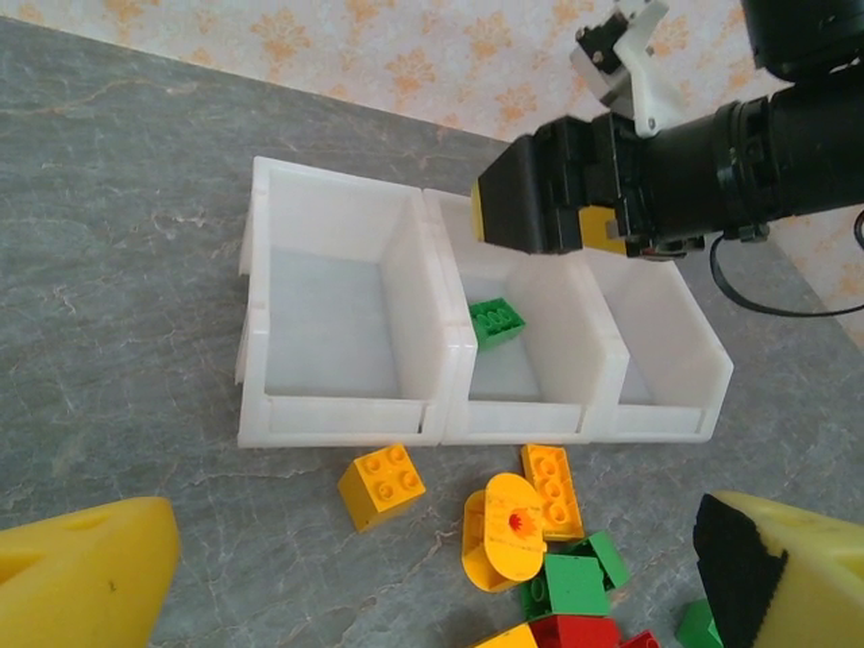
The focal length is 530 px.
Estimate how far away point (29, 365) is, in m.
0.292
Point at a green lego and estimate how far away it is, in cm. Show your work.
Location: (496, 323)
Endpoints: (493, 300), (503, 341)
Size in pixels = sqrt((503 - 493)^2 + (341 - 300)^2) = 42 px
Physical size: about 3.4 cm
Depth = focal length * physical size / size in pixels = 530 * 3.4 / 42 = 42.9 cm
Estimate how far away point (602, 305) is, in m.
0.391
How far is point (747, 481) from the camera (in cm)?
45.8
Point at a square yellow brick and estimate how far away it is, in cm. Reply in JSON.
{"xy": [380, 485], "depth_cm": 28.4}
